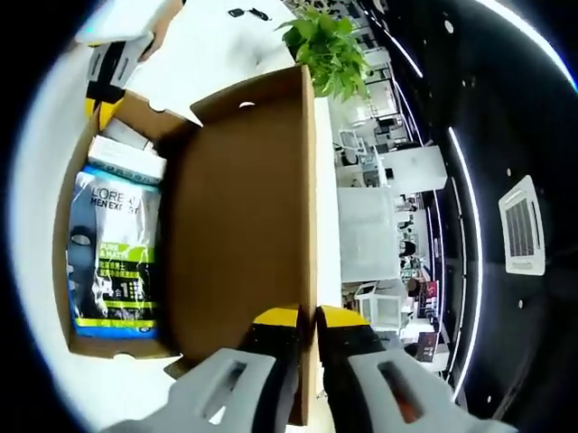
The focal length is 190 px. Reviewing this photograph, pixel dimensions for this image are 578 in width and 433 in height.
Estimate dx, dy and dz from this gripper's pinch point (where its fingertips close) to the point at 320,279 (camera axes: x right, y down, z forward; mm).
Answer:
(51, 150, 516)

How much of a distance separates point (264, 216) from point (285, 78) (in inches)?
5.93

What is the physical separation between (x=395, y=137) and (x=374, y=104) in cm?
114.5

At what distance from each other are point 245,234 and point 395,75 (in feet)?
20.562

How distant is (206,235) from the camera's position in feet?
0.561

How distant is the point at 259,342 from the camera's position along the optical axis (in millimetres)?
69

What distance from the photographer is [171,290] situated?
17.3 centimetres

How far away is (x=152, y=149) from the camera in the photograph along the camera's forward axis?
20.6cm

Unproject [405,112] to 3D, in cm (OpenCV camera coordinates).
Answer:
(295.7, -309.1, 421.6)

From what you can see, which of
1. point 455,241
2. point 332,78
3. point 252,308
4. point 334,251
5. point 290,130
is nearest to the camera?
point 252,308

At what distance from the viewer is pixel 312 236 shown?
11.7 cm

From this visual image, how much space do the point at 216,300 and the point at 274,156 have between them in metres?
0.146

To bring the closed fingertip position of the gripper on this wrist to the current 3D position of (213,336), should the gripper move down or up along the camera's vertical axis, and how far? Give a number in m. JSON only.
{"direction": "down", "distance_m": 0.060}

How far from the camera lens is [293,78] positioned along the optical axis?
0.163 metres

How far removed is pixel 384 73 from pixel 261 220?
6266 mm

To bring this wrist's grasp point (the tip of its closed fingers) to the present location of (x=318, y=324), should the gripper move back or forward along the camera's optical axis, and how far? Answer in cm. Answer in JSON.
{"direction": "back", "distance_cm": 3.4}

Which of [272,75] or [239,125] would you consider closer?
[272,75]

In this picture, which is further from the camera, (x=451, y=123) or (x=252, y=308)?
(x=451, y=123)

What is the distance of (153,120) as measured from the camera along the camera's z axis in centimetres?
16.8

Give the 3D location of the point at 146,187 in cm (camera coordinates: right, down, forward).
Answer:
(-18.7, -4.0, 17.0)

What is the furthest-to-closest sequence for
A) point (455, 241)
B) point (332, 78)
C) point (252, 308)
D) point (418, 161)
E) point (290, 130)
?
point (418, 161)
point (455, 241)
point (332, 78)
point (290, 130)
point (252, 308)

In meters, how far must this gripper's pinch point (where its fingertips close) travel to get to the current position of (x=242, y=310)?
0.069

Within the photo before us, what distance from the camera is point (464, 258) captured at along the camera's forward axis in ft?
9.867

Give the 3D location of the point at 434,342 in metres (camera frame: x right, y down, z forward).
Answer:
(2.055, 1.895, 1.955)

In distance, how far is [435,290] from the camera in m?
2.424

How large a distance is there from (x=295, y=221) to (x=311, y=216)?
2.9cm

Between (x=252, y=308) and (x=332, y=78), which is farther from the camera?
(x=332, y=78)
